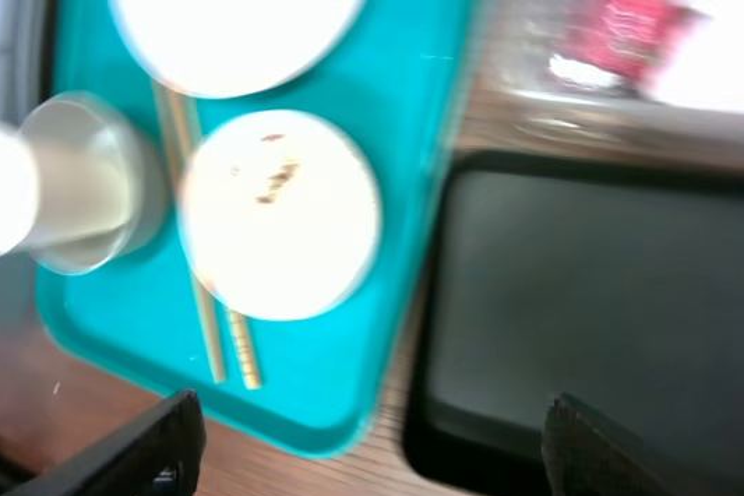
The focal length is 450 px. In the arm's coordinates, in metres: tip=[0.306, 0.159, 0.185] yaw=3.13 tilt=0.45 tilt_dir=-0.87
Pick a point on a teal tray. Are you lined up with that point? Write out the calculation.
Teal tray: pixel (116, 312)
Spot straight below the gripper: (465, 279)
Gap right in the image ≈ -0.279 m
Gap up in the image ≈ -0.044 m
Image right, in the arm's axes = (cos(yaw), sin(yaw)) = (cos(3.13), sin(3.13)) = (-1.000, 0.012)
Image up, in the arm's axes = (-sin(yaw), cos(yaw)) = (-0.012, -1.000)
Move = gap right · image right + gap up · image up = -0.279 · (-1.000, 0.012) + (-0.044) · (-0.012, -1.000) = (0.280, 0.041) m
Target = tip + move = (0.306, 0.159) + (0.280, 0.041) = (0.586, 0.200) m
Distance to move = √(0.280² + 0.041²) = 0.283 m
Lined up (within 0.02 m)? 0.283 ≥ 0.02, so no
